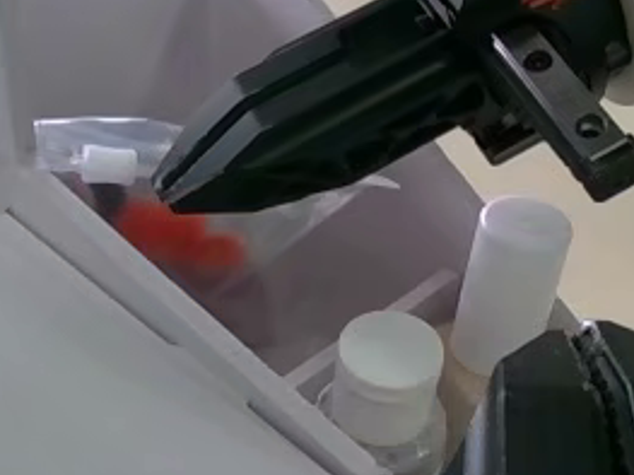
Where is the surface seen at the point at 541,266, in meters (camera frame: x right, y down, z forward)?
(0.054, 0.007, 0.224)

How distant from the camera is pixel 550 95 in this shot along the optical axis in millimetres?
182

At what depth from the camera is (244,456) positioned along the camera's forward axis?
168 mm

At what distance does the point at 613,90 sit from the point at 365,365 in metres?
0.089

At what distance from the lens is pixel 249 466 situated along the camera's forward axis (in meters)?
0.166

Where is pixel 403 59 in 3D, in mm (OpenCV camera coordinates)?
(18, -37, 200)

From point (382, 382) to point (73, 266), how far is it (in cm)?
6.6

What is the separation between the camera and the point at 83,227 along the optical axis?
0.198m

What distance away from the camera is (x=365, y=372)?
193 mm

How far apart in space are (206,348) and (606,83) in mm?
105

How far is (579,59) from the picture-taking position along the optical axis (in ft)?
0.648

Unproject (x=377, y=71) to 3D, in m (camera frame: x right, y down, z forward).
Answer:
(0.013, -0.035, 0.200)

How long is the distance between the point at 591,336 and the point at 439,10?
12.7cm

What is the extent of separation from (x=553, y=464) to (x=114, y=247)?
0.460 ft

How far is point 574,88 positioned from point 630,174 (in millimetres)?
21

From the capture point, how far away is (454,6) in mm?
191

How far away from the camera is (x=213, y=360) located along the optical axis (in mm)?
181

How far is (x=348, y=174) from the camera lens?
0.694 ft
